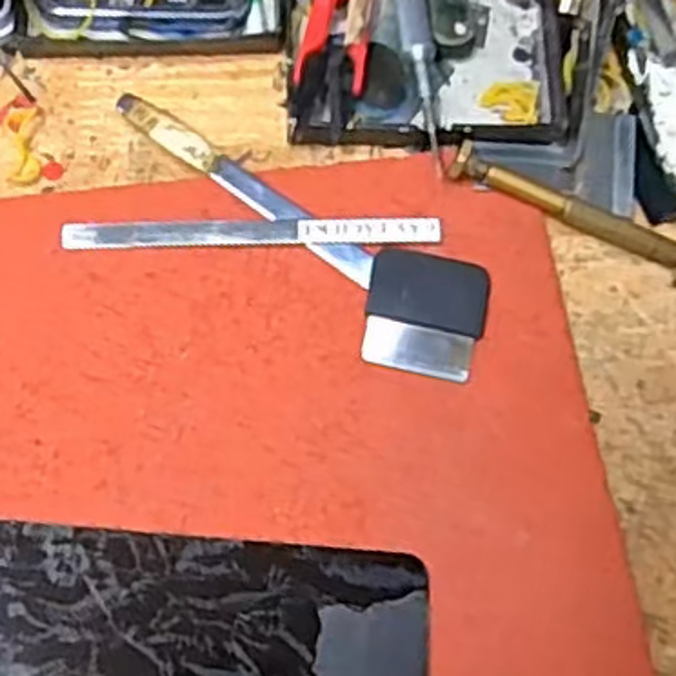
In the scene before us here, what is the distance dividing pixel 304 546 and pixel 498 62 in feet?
0.626

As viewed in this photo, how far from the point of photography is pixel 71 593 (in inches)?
12.03

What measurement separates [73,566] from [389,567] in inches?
3.89

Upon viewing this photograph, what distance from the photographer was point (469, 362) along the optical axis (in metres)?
0.347

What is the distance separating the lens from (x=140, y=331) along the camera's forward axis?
337 millimetres

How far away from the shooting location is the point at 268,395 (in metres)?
0.335

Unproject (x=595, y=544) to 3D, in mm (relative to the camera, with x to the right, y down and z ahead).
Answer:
(80, 65, 335)

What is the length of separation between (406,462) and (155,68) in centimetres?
17.2

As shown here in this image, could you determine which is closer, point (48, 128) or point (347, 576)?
point (347, 576)

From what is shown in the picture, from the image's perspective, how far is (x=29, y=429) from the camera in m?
0.321

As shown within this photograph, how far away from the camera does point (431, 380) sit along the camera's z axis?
1.126ft

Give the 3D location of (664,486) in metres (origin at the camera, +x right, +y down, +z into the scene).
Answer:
(0.104, 0.048, 0.347)

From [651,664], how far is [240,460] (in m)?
0.141

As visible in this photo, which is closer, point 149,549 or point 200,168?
point 149,549

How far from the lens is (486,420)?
34.2cm

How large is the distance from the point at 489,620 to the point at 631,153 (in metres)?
0.172

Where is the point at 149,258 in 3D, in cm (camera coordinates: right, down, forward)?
(-6.5, -2.7, 34.4)

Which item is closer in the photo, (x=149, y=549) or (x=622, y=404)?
(x=149, y=549)

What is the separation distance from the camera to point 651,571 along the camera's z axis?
13.34 inches

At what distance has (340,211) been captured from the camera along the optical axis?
35.7 cm

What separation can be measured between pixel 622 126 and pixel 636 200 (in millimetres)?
28
